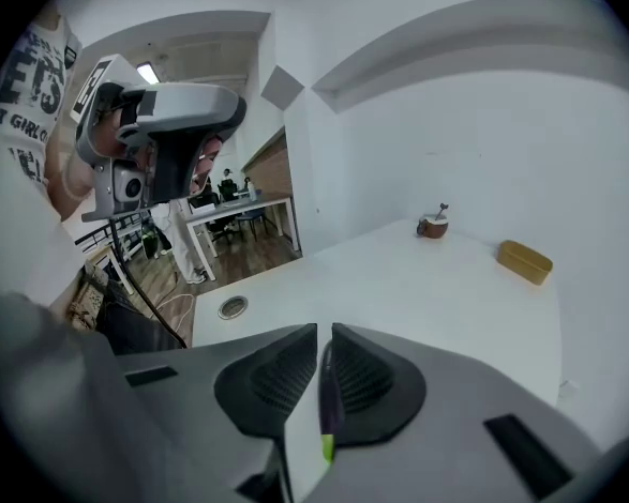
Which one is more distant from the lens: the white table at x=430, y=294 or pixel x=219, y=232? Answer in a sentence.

Pixel x=219, y=232 is further.

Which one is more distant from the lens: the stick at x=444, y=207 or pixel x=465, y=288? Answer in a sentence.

The stick at x=444, y=207 is further.

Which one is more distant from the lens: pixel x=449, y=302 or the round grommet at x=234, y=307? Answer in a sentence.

The round grommet at x=234, y=307 is further.

